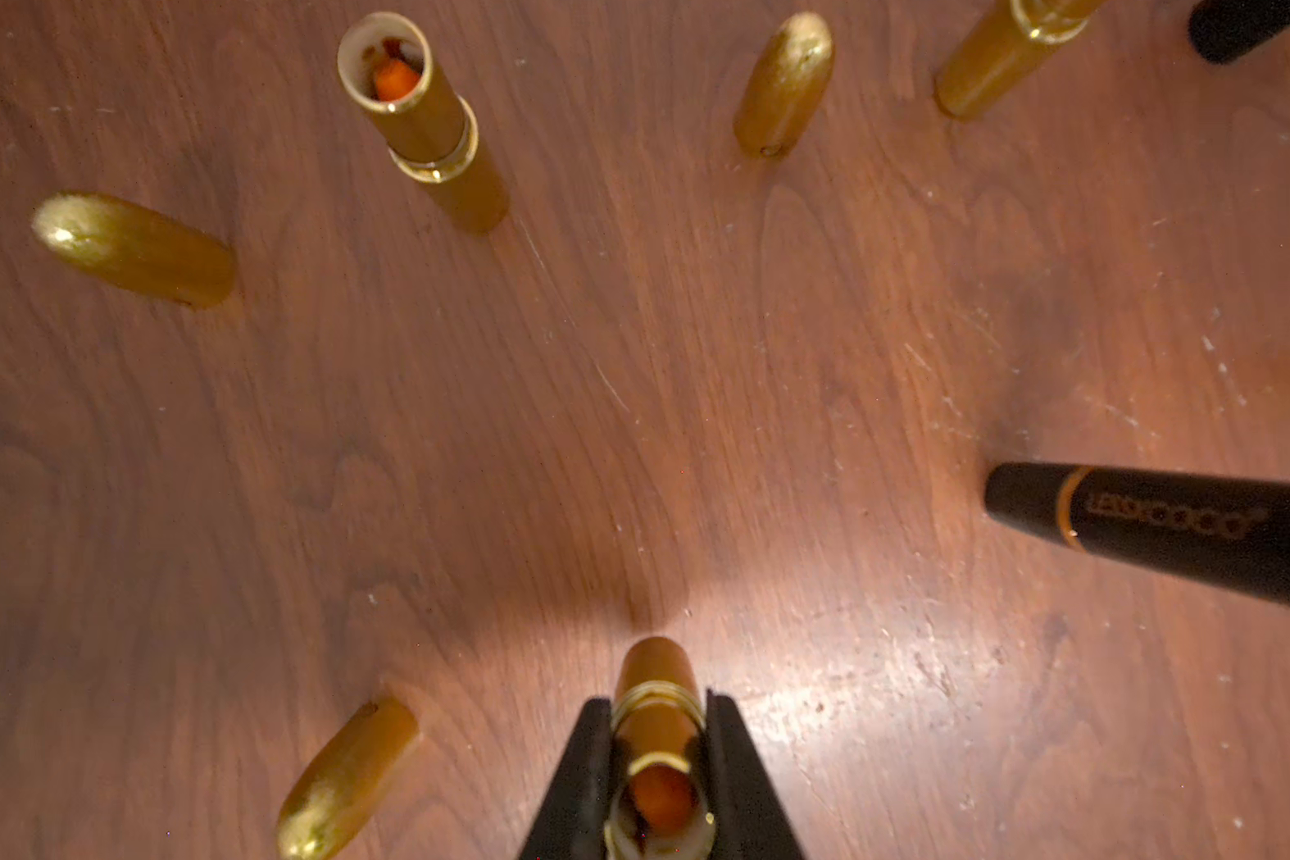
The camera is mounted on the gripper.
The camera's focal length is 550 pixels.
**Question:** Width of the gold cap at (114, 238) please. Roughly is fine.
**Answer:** I'd put it at 0.02m.

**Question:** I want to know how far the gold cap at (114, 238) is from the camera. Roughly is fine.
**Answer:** I'd say 0.12m.

